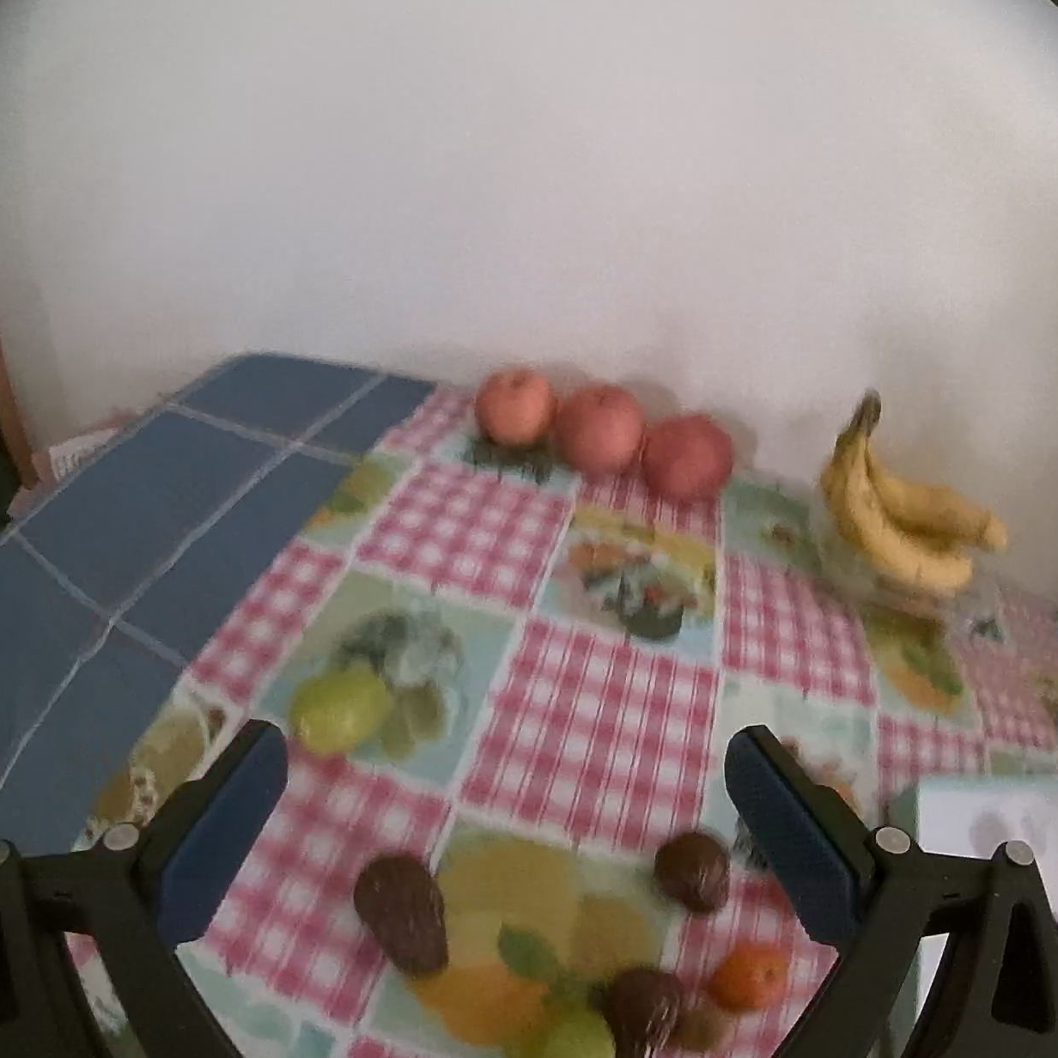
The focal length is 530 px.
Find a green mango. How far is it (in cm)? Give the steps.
Pixel: (343, 708)
Endpoints: (322, 672), (358, 746)
Size in pixels = sqrt((358 - 322)^2 + (746 - 672)^2) = 82 px
Real size ≈ 3.9 cm
Distance from the camera = focal length * real size / size in pixels = 530 * 3.9 / 82 = 25.2 cm
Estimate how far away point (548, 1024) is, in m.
0.163
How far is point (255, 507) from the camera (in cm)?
37.2
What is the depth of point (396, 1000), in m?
0.165
